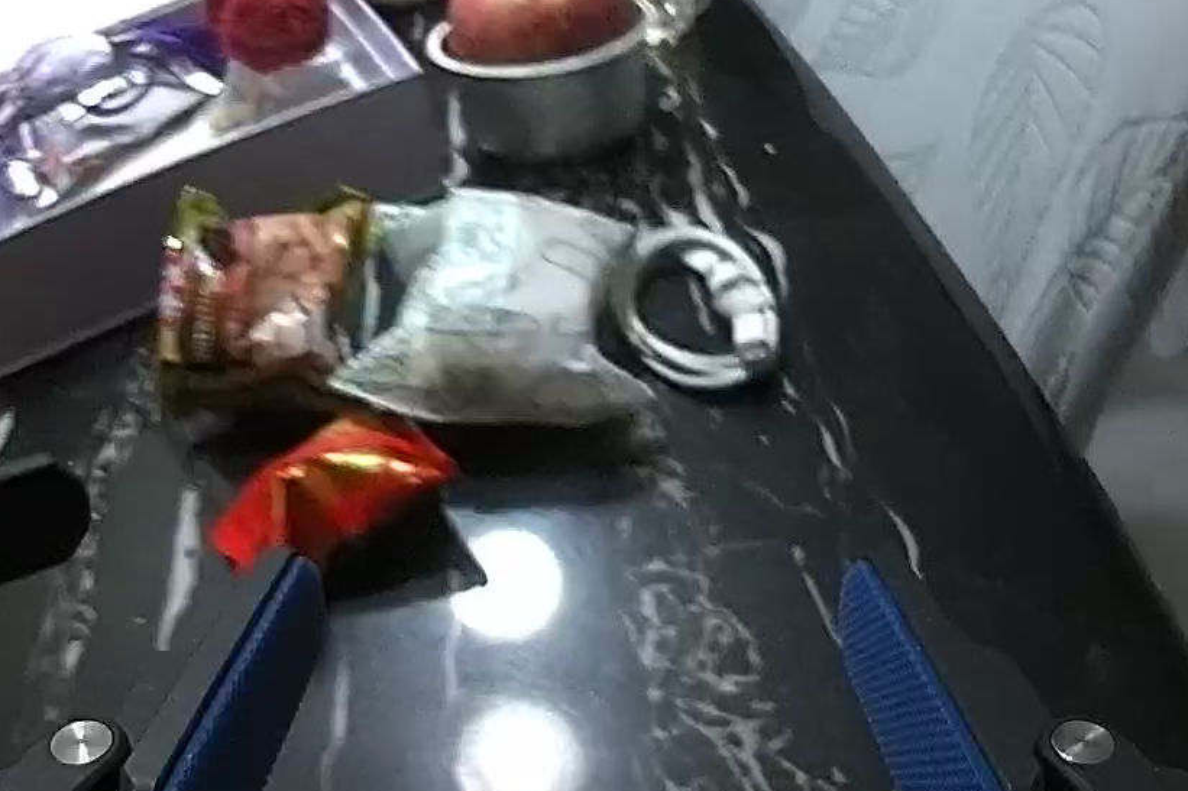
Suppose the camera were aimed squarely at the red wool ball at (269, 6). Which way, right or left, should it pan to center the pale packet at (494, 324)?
right
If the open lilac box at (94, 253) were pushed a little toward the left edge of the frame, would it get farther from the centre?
yes
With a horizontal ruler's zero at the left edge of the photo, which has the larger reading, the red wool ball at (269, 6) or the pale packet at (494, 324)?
the pale packet
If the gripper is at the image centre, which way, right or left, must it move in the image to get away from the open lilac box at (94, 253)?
right
